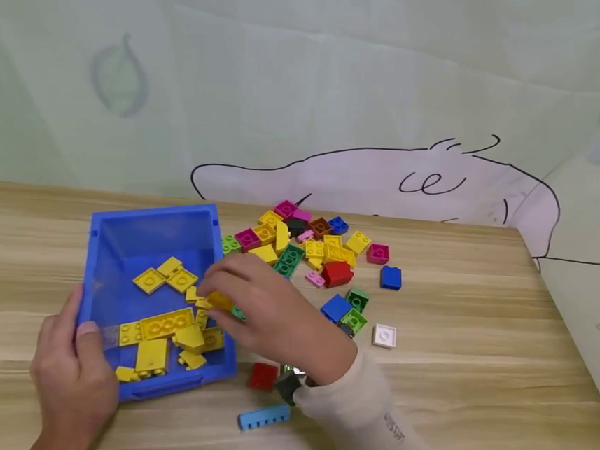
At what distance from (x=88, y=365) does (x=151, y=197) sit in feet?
1.065

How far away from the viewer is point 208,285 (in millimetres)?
326

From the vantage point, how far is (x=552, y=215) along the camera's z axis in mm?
616

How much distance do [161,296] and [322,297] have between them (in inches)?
9.17

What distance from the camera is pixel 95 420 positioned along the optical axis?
32.4 cm

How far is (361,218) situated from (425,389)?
1.089 ft

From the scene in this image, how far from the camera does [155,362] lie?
0.415 meters

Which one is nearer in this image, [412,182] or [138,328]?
[138,328]

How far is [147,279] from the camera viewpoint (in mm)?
495

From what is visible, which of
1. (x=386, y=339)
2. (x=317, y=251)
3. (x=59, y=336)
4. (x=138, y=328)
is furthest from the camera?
(x=317, y=251)

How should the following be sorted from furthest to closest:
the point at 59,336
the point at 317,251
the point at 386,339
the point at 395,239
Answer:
1. the point at 395,239
2. the point at 317,251
3. the point at 386,339
4. the point at 59,336

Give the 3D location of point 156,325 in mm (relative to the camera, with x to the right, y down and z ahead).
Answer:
(-185, 145, 457)

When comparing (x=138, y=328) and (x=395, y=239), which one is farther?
(x=395, y=239)

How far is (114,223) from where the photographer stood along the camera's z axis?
48.6 centimetres

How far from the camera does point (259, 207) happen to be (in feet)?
2.080

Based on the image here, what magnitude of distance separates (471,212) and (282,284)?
1.654 ft

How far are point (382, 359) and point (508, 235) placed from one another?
0.424 metres

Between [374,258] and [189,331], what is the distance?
0.323 m

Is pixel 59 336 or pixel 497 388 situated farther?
pixel 497 388

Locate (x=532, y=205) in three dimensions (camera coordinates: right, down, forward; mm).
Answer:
(457, -43, 649)

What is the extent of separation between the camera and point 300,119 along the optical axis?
1.587 ft

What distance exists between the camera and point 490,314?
0.560 m

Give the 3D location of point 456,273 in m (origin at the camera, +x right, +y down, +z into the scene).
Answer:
(0.282, 0.097, 0.604)
